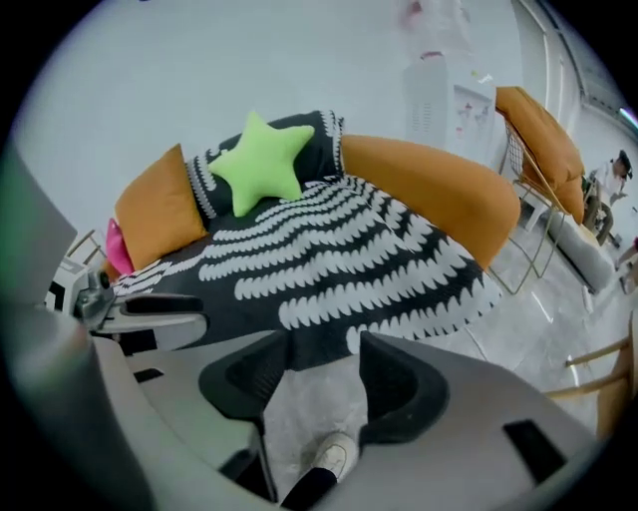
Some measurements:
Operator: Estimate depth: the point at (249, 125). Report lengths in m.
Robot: 0.390 meters
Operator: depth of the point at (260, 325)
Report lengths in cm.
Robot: 23.1 centimeters
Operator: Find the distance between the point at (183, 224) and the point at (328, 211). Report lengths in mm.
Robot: 558 millimeters
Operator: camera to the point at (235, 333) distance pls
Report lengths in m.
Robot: 0.228 meters
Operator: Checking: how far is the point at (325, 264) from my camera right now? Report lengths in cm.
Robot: 25.2 centimeters
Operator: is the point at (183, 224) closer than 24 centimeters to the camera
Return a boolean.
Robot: false
